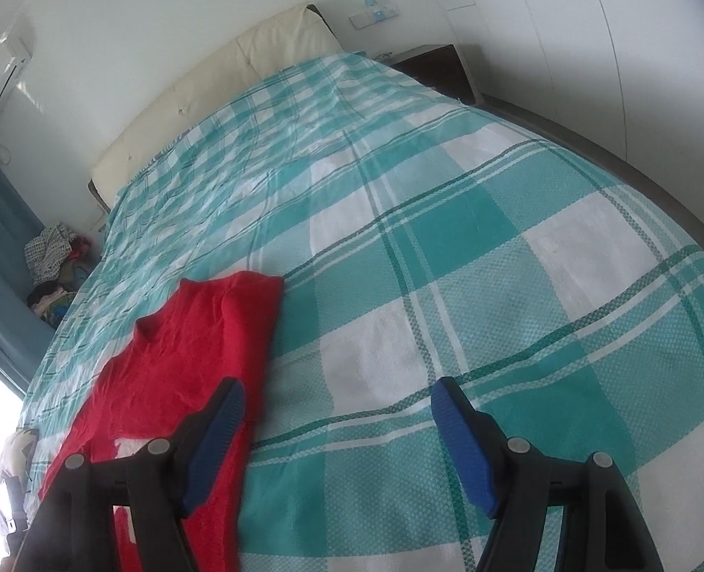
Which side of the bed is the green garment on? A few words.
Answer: The garment is red, on the left.
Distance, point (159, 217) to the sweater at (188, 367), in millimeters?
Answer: Just about 1039 mm.
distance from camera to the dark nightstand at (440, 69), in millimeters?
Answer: 1168 mm or so.
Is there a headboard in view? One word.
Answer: Yes
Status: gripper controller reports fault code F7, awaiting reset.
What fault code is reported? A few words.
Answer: Fault code F7
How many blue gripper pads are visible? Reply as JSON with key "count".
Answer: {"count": 2}
